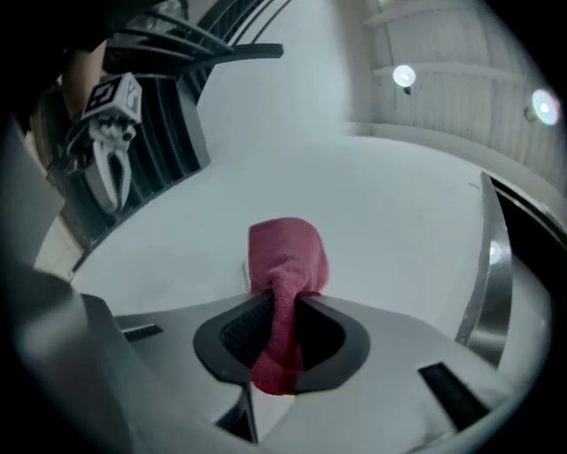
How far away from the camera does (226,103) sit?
6.153ft

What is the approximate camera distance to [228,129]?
6.968 feet

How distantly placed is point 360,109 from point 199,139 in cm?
380.8

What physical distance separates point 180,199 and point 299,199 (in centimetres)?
75.1

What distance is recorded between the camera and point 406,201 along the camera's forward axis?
12.42 inches

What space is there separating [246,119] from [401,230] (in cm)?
292.8

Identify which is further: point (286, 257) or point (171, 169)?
point (171, 169)

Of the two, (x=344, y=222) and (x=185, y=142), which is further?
(x=185, y=142)

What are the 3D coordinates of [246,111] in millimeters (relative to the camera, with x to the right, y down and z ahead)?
(-731, -2122, 2063)

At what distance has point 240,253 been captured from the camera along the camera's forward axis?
271 millimetres

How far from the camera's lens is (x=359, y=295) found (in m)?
0.16

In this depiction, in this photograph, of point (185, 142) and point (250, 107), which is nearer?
point (185, 142)

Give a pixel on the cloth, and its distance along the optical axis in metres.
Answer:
(286, 265), 0.100 metres

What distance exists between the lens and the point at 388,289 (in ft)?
0.52

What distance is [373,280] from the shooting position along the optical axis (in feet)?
0.57

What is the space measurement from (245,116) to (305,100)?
1277 mm

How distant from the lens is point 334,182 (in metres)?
0.47

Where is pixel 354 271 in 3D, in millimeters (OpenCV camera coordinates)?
(114, 81, 195)
